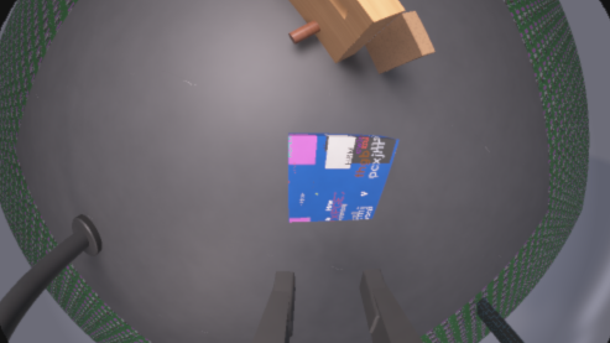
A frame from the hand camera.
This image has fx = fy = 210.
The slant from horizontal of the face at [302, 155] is 23 deg.
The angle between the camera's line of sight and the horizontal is 75 deg.
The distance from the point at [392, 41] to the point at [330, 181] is 6.7 in.
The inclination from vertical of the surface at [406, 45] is 0 deg.
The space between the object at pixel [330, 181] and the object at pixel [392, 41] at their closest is 3.2 in.
